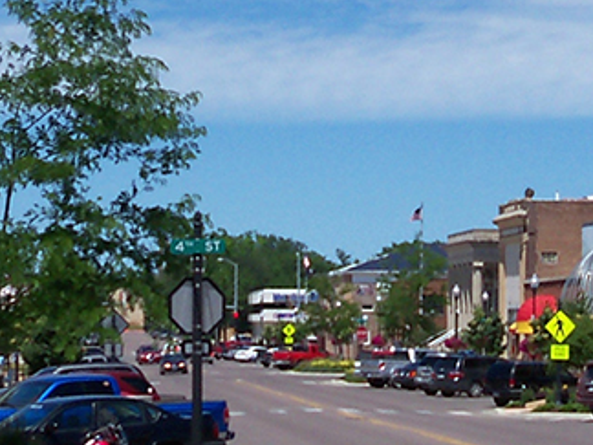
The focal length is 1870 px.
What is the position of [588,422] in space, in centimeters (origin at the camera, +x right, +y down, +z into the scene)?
(724, 496, 4601)

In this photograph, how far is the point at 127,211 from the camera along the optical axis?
20087 millimetres

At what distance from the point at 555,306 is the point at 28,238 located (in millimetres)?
53781

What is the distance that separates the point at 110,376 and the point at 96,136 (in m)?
18.6

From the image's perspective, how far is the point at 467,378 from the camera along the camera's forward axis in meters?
66.7

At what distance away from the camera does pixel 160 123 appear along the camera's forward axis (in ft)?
63.9

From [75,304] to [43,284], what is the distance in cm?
40

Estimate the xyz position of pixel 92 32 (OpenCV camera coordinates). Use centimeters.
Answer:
(-211, -198, 1962)

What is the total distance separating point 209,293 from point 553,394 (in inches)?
1464

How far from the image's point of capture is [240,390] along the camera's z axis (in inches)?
2710

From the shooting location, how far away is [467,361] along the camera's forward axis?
221 ft

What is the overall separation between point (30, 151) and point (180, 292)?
238cm

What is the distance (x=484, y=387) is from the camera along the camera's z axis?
65436 mm

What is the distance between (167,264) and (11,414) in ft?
29.7

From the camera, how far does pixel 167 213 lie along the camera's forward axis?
65.3ft

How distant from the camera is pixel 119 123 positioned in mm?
19413

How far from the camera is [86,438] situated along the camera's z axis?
81.8 feet

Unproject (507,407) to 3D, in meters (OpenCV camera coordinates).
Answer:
(6.36, 5.57, 55.92)
